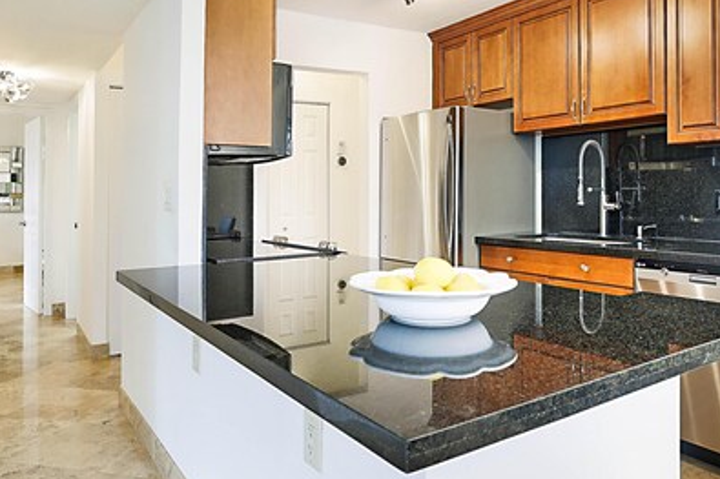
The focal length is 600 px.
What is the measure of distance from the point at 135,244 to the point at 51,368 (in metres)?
1.71

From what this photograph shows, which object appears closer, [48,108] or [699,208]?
[699,208]

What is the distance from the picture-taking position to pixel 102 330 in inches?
179

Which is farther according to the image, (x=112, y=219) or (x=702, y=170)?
(x=112, y=219)

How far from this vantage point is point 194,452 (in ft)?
7.11

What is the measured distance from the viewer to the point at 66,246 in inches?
223

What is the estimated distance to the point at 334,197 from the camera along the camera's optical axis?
16.0 ft

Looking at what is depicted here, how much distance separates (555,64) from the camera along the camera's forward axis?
11.1 feet

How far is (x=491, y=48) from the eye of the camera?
12.4ft

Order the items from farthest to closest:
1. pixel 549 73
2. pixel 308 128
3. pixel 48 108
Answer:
pixel 48 108, pixel 308 128, pixel 549 73

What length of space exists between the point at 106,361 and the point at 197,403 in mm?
2519

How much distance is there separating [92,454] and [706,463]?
2712mm

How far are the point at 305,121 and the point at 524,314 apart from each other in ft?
12.2

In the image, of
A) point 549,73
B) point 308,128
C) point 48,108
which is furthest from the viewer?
point 48,108

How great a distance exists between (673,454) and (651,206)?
2.26 m

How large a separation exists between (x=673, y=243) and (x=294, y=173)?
2.74 metres

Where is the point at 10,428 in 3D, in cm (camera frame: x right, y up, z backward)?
(-175, -94, -312)

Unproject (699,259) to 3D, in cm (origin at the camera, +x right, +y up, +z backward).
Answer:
(141, -8, -253)

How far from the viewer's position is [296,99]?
15.3ft

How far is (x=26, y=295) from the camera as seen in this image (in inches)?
252

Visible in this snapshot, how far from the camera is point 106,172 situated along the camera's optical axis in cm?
435

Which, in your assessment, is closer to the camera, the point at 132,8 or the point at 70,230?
the point at 132,8

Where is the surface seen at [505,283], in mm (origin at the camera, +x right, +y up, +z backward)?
(294, -85, -1227)
